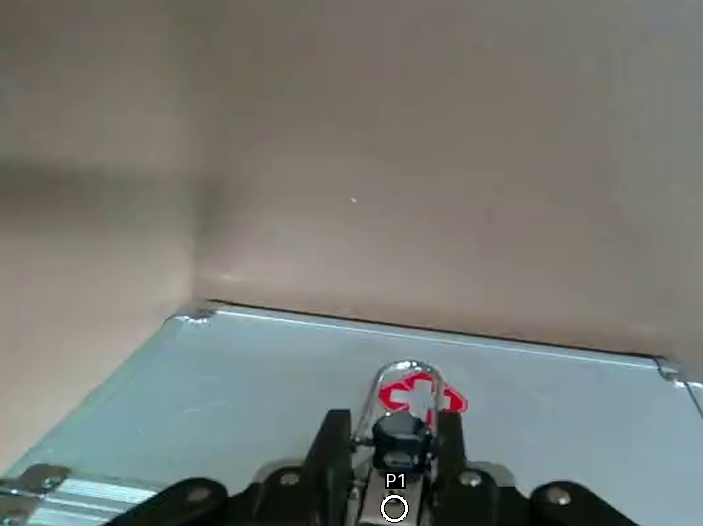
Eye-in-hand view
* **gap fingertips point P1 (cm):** 2.5
